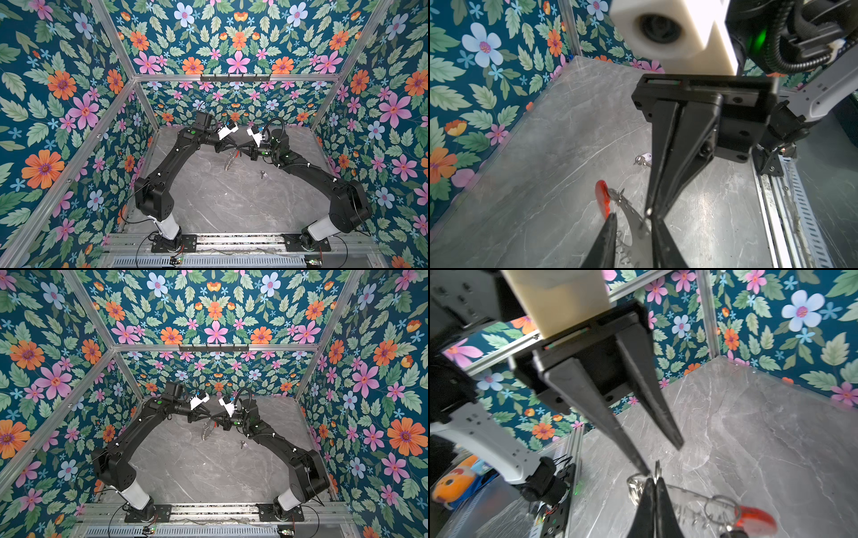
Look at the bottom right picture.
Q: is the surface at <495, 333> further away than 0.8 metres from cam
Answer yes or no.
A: No.
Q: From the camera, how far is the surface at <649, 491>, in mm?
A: I'd estimate 78 millimetres.
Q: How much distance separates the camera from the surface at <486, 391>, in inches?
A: Close to 22.1 inches.
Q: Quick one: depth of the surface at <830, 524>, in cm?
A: I'd estimate 23.0 centimetres.
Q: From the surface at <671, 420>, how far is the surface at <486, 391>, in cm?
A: I get 78.9 centimetres.
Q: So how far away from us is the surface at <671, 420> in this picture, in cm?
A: The surface at <671, 420> sits about 10.1 centimetres away.
